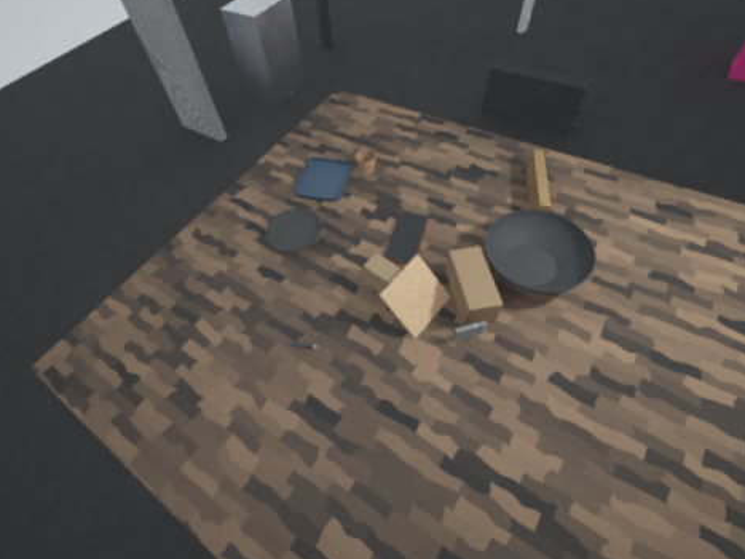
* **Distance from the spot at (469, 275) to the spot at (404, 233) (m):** 0.20
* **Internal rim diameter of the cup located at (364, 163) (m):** 0.05
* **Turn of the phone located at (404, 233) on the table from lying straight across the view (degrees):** 73
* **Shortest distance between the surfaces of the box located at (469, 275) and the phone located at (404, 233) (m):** 0.06
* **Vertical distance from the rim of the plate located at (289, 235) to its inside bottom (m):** 0.01
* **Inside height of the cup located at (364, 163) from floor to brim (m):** 0.04
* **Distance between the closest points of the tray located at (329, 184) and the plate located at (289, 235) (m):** 0.04
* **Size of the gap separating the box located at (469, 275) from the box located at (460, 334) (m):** 0.01
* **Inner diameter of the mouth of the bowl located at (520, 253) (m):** 0.20
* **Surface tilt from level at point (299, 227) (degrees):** 0
